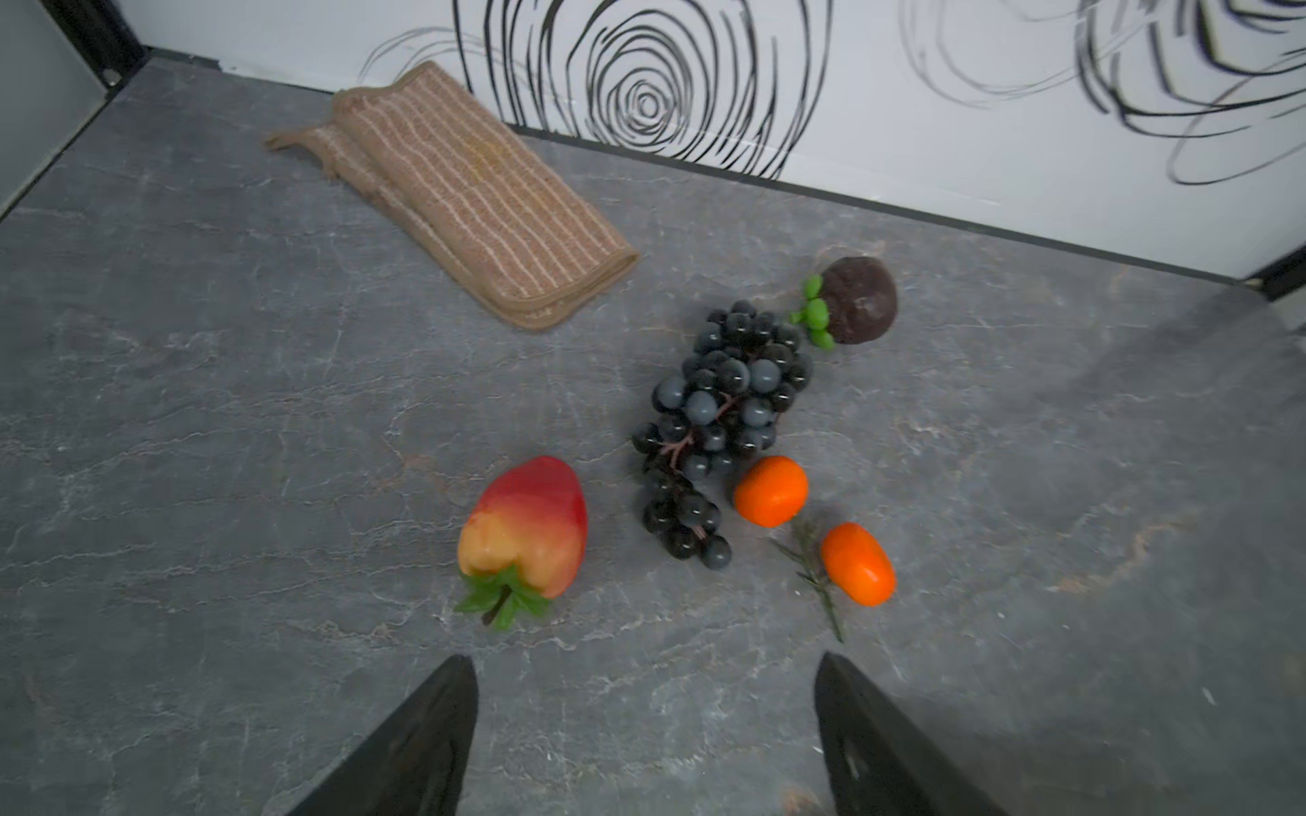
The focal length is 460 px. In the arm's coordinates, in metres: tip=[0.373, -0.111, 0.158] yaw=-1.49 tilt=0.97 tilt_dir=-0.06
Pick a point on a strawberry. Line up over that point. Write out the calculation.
Strawberry: pixel (526, 525)
Where the gripper would land: (583, 677)
Error right in the image ≈ -0.034 m
Error up in the image ≈ 0.057 m
Image right, in the arm's axes = (cos(yaw), sin(yaw)) = (cos(-1.49), sin(-1.49)) = (0.081, -0.997)
Image up, in the arm's axes = (-sin(yaw), cos(yaw)) = (0.997, 0.081)
Move = error right × image right + error up × image up = -0.034 × (0.081, -0.997) + 0.057 × (0.997, 0.081) = (0.054, 0.039) m
New position = tip + move = (0.373, -0.111) + (0.054, 0.039) = (0.427, -0.072) m
Length of the move = √(0.054² + 0.039²) = 0.067 m
Lined up before moving (within 0.02 m)? 0.067 ≥ 0.02, so no
